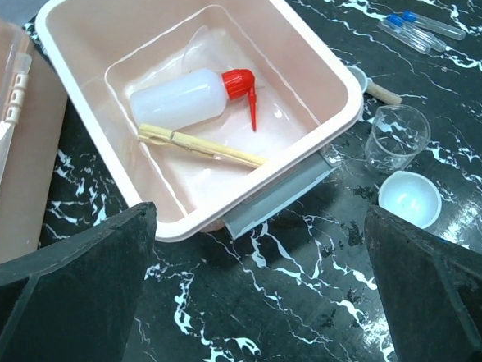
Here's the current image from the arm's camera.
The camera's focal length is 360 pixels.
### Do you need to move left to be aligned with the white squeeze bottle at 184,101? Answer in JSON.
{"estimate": true}

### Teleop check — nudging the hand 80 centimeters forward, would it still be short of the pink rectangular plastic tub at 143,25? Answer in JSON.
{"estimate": false}

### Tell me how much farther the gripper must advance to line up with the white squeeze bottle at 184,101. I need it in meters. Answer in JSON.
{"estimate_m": 0.243}

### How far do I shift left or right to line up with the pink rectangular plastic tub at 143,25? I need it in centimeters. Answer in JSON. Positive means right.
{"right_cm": -14.6}

